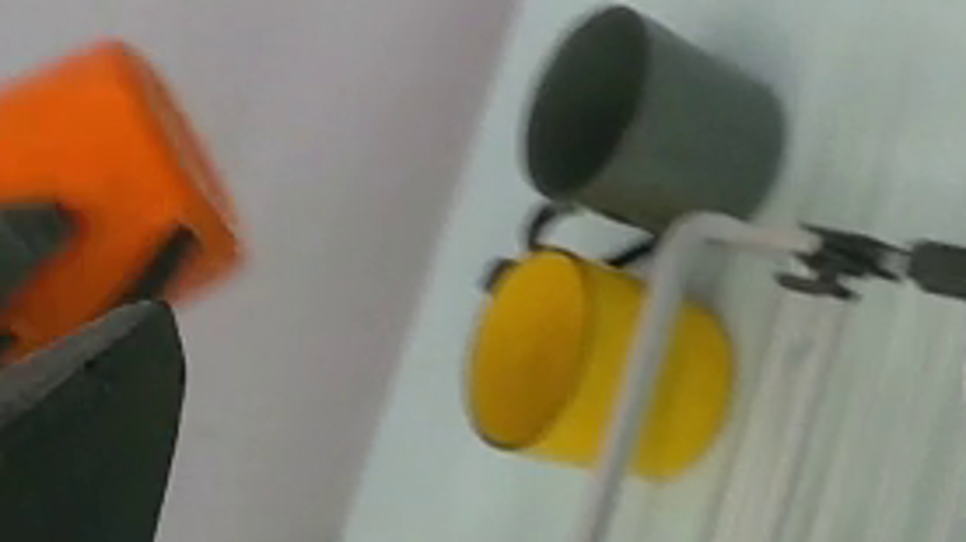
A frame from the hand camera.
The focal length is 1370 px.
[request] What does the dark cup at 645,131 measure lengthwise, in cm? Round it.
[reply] 12 cm.
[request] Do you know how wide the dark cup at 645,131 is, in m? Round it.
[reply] 0.08 m.
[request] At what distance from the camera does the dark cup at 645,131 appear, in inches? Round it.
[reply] 22 in.
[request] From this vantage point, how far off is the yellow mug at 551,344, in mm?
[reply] 582 mm.
